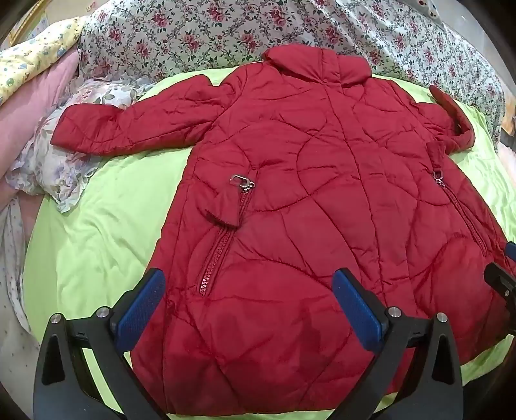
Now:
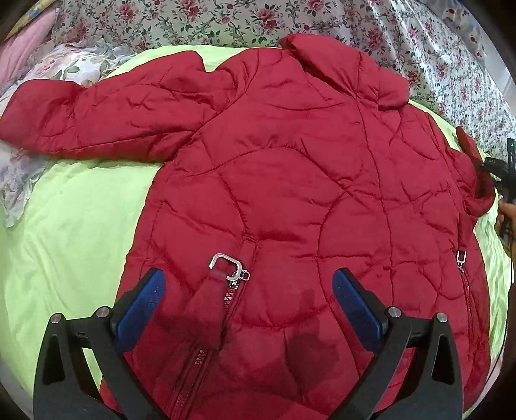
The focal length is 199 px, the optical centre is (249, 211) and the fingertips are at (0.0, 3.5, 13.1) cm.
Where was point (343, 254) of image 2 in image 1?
[315, 168]
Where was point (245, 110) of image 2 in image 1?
[242, 104]
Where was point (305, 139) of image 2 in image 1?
[282, 113]
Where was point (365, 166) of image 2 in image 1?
[329, 122]
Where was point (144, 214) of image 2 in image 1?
[185, 174]
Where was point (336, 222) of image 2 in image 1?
[308, 152]
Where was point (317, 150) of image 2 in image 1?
[292, 118]
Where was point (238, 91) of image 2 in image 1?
[236, 94]
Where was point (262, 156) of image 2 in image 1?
[256, 126]
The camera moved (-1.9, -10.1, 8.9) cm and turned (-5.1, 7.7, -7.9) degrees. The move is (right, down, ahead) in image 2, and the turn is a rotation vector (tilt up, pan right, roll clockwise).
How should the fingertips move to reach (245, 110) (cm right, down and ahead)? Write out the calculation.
In image 1: (242, 104)
Lens distortion: too large to triangulate
Depth: about 19.4 cm
Right of the camera: about -0.4 cm
Down from the camera: about -10.8 cm
Offset = (right, down, depth) - fingertips = (-0.4, -10.8, 19.4) - (0.0, 3.5, 13.1) = (-0.4, -14.3, 6.3) cm
Would closing now pinch that exact spot? no
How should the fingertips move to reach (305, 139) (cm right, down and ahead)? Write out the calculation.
In image 1: (282, 113)
Lens distortion: too large to triangulate
Depth: about 19.0 cm
Right of the camera: about 5.8 cm
Down from the camera: about -7.4 cm
Offset = (right, down, depth) - fingertips = (5.8, -7.4, 19.0) - (0.0, 3.5, 13.1) = (5.8, -10.9, 5.9) cm
Would closing now pinch that exact spot? no
